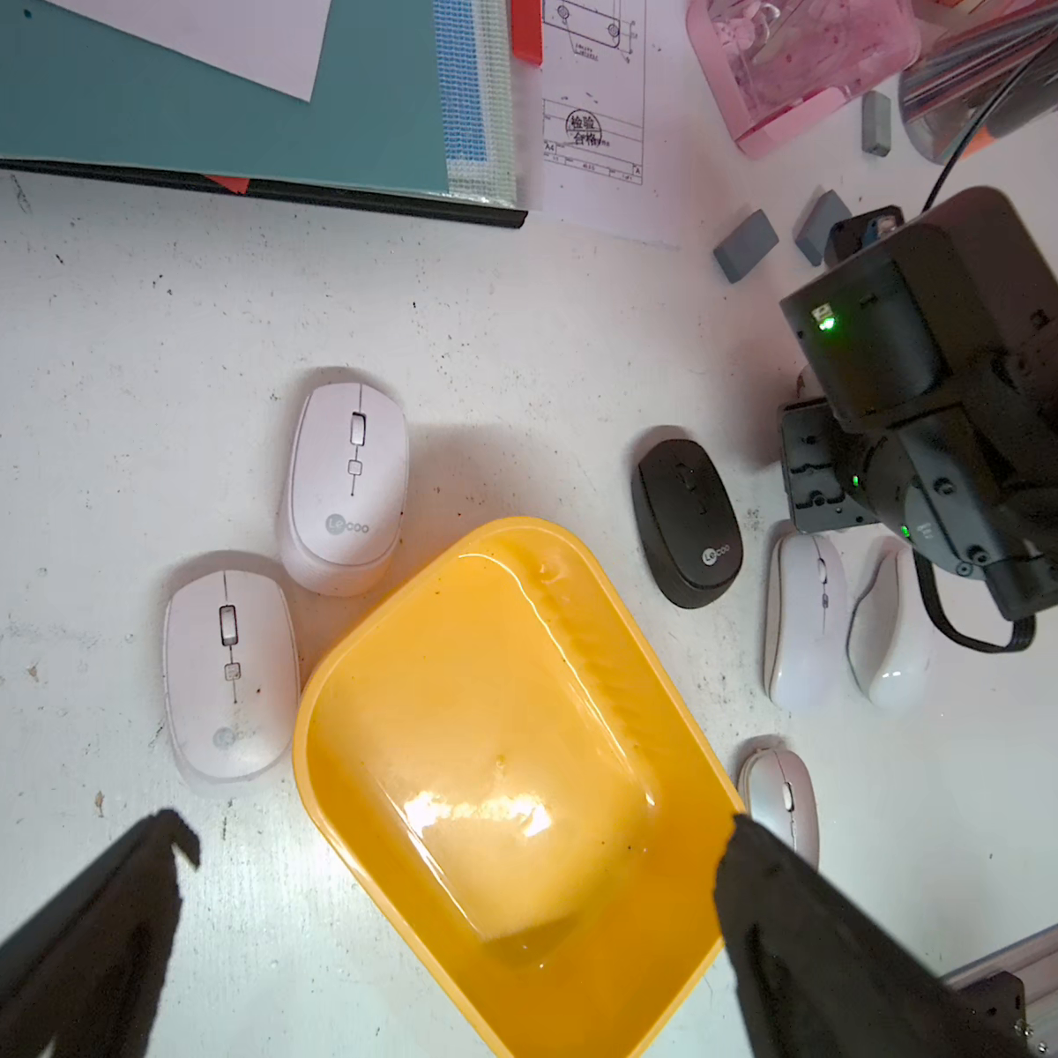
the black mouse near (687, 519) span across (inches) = 2
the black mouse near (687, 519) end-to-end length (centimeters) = 9
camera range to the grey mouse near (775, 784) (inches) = 15
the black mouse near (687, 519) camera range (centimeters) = 35
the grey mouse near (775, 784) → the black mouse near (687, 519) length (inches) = 7
